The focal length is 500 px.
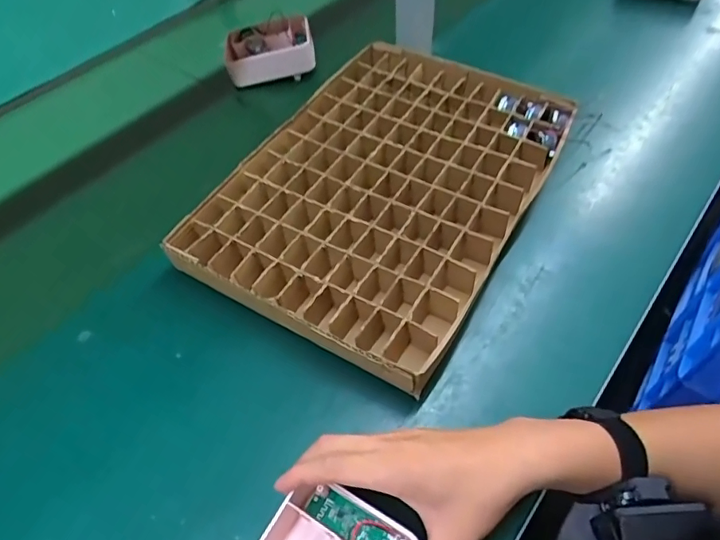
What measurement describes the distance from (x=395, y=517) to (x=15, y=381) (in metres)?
0.377

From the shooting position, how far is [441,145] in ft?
1.887

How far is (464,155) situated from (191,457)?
1.415 feet

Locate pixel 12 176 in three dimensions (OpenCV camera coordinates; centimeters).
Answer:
(-59.2, -15.9, 84.6)

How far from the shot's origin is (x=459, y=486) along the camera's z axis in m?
0.319

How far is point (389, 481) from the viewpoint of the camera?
32.4 centimetres

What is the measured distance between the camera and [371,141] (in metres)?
0.576

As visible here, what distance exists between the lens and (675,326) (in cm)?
67.3

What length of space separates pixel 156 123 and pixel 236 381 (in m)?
0.451

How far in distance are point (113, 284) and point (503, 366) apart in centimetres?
39.7

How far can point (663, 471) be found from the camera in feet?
1.204

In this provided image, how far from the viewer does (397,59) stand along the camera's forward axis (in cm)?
67.3

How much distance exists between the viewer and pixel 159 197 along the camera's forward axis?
78.3 cm

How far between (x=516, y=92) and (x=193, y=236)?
44.2cm

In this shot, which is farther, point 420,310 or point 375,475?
point 420,310

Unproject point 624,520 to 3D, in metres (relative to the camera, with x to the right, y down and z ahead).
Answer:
(0.168, 0.159, 0.315)

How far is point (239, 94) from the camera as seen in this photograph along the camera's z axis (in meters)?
0.733

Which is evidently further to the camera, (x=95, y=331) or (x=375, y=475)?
(x=95, y=331)

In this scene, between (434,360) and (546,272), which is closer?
(434,360)

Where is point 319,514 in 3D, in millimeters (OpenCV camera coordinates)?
(-29, 177, 360)

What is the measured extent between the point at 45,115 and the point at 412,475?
851mm

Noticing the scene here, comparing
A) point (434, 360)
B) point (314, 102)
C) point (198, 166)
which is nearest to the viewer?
point (434, 360)

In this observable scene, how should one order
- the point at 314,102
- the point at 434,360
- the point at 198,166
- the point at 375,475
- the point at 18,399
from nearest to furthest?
the point at 375,475
the point at 434,360
the point at 18,399
the point at 314,102
the point at 198,166
